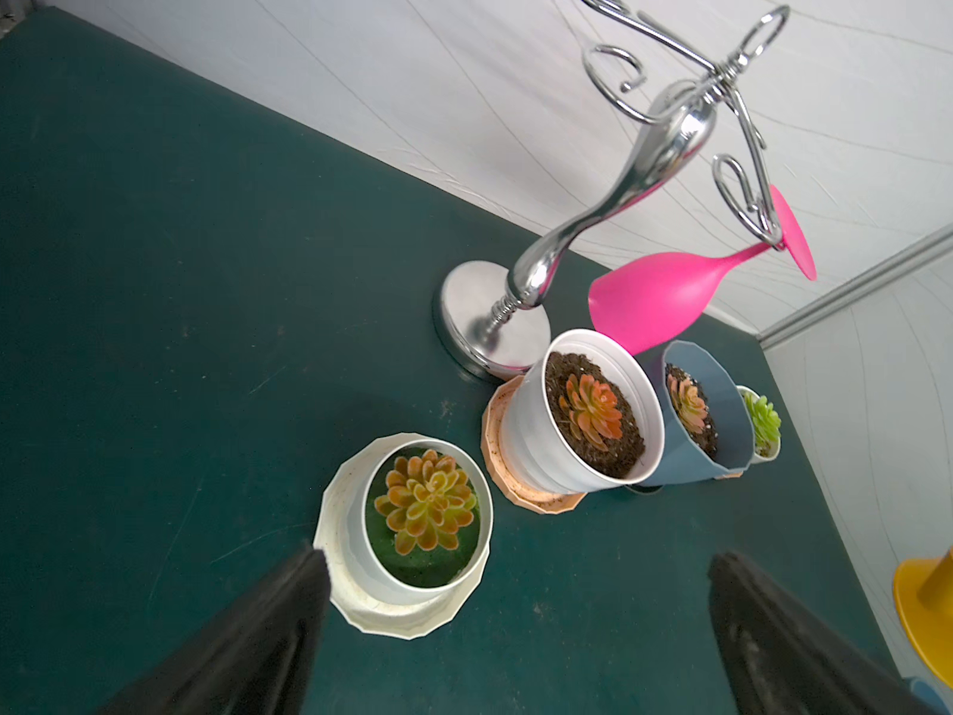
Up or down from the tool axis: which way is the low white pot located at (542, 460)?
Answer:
down
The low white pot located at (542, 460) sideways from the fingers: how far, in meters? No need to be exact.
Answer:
0.02 m right
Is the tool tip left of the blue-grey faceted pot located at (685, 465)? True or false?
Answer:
true
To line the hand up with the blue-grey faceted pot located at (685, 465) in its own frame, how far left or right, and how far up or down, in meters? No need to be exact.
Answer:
0.16 m right, 0.18 m down
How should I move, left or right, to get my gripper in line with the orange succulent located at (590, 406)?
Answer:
right
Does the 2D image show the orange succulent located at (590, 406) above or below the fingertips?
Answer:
above
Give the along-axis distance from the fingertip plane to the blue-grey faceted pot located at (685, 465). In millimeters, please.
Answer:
233 mm
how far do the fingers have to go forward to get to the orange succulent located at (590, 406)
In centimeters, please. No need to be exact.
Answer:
22 cm
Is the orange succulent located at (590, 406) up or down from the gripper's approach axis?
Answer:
down
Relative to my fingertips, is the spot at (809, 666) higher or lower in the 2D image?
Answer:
lower
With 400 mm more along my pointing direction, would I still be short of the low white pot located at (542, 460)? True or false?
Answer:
false
